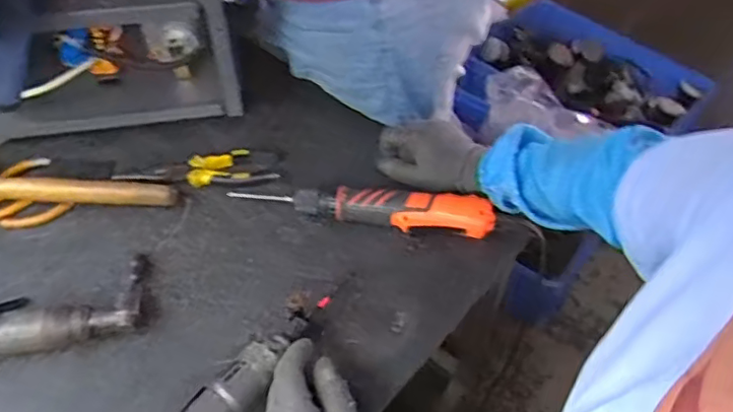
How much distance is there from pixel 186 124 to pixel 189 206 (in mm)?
139

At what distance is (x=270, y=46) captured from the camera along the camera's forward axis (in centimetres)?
95.7

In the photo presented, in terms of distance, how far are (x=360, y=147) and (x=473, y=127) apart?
2.465ft

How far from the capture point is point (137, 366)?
0.576 metres

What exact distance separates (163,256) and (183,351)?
12.2cm

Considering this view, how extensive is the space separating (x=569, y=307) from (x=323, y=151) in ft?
3.141

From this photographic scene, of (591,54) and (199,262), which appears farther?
(591,54)

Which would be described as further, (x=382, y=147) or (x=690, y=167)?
(x=382, y=147)

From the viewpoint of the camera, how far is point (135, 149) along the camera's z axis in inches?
30.43

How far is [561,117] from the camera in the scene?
1385 millimetres

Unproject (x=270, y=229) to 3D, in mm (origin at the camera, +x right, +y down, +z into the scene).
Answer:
(-112, 28, 682)

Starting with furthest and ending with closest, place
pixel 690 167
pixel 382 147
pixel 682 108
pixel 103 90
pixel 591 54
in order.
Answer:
1. pixel 591 54
2. pixel 682 108
3. pixel 103 90
4. pixel 382 147
5. pixel 690 167

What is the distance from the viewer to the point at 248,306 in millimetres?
623

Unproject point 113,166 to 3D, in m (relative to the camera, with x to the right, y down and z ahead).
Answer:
(-0.327, -0.050, 0.756)

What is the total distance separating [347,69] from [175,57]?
10.13 inches

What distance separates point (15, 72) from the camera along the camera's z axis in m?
0.595

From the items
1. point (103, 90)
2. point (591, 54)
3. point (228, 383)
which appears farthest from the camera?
point (591, 54)

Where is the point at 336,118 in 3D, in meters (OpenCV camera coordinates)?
(-0.041, -0.120, 0.801)

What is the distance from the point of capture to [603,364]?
366 mm

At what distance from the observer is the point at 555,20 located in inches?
65.83

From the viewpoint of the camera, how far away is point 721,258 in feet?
1.017

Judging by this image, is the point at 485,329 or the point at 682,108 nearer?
the point at 485,329

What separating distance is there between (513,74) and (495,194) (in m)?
0.812
